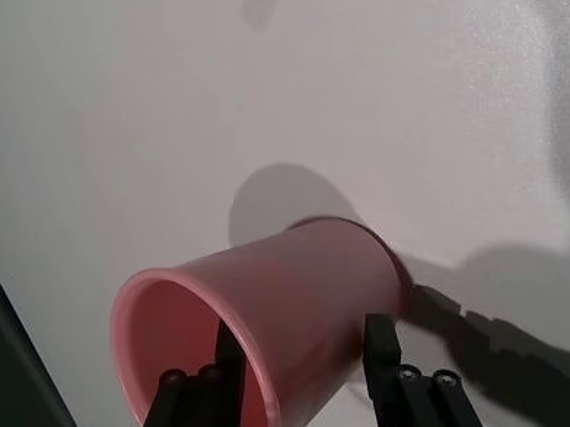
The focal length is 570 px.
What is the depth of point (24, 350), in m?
0.681
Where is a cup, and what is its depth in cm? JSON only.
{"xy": [280, 298], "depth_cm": 15.7}
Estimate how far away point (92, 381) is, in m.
0.363
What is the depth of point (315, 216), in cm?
22.8
